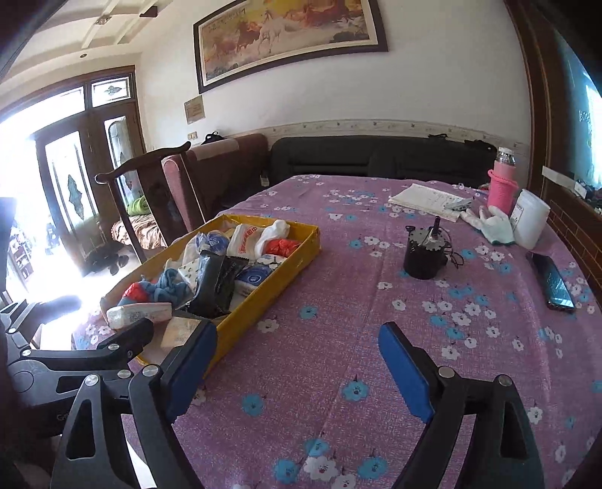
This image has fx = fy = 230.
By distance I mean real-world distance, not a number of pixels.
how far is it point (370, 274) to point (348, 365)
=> 154 mm
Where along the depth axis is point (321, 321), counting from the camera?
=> 263 mm
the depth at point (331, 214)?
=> 482 mm
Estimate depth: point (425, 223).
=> 436 mm
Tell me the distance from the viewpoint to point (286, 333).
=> 252 mm
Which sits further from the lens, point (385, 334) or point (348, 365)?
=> point (348, 365)
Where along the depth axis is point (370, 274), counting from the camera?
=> 324 mm
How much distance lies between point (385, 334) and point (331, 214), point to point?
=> 402 mm
